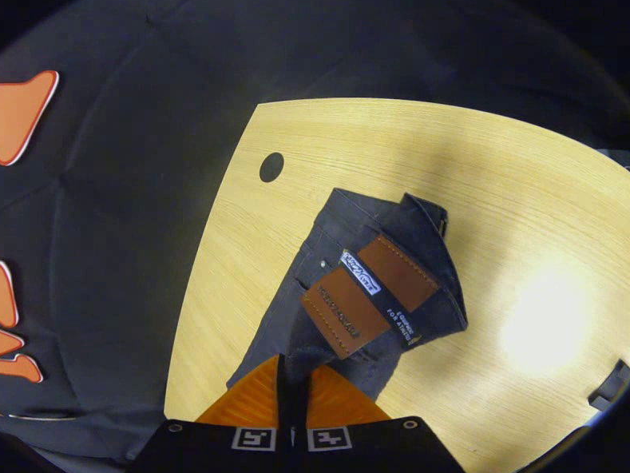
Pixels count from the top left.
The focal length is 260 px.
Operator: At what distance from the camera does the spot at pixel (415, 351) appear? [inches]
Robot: 8.2 inches
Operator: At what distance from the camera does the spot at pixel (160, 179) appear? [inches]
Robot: 14.1 inches
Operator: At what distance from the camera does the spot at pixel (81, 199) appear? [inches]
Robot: 10.1 inches
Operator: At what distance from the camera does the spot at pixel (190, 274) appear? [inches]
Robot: 19.5 inches
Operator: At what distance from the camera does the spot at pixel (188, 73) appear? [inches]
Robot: 11.5 inches
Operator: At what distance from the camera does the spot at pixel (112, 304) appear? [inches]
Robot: 14.2 inches
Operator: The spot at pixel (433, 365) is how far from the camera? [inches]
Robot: 7.5 inches
